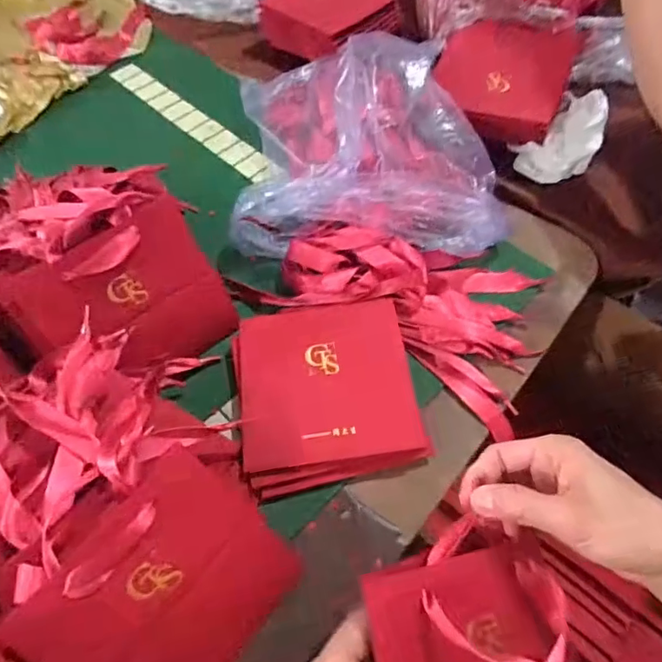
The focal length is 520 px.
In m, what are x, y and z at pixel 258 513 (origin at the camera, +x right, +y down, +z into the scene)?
(-0.054, 0.135, 0.389)

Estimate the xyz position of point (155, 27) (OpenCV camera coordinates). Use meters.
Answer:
(-0.262, -0.454, 0.783)

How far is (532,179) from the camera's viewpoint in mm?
587

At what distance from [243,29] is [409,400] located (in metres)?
0.601

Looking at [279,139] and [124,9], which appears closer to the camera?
[279,139]

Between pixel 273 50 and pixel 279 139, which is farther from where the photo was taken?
pixel 273 50

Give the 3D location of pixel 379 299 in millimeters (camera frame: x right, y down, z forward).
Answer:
(43, -28, 467)

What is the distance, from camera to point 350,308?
46.7 centimetres

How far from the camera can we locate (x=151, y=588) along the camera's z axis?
325 mm

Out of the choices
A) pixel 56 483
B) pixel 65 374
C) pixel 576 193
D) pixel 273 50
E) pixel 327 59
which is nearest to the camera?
pixel 56 483

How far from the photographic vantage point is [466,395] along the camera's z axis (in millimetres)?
449

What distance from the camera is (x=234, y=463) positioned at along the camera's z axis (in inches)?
15.67

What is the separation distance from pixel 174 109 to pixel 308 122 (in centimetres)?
19.6

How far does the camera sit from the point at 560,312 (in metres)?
0.496

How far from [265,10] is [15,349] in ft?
1.805

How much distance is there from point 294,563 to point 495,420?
201mm

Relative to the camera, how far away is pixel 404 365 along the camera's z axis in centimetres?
43.3

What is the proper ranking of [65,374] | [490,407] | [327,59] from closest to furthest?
[65,374], [490,407], [327,59]

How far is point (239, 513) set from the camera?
15.11 inches

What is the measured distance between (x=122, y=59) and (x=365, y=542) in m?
0.716

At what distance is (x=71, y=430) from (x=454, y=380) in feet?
0.995

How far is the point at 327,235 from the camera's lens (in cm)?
51.0

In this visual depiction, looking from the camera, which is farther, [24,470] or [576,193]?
[576,193]
